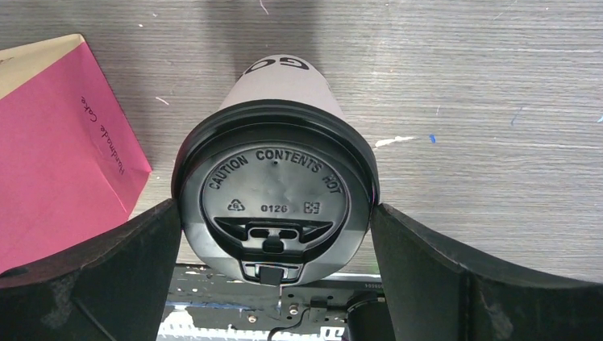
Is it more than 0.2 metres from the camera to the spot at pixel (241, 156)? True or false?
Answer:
false
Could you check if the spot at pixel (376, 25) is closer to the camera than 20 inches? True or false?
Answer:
true
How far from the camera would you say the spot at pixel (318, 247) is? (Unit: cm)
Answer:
15.1 centimetres
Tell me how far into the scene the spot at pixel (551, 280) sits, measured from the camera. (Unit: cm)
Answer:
6.9 centimetres
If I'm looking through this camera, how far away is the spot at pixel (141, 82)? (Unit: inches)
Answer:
9.1 inches
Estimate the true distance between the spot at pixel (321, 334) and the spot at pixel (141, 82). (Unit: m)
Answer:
0.339 metres
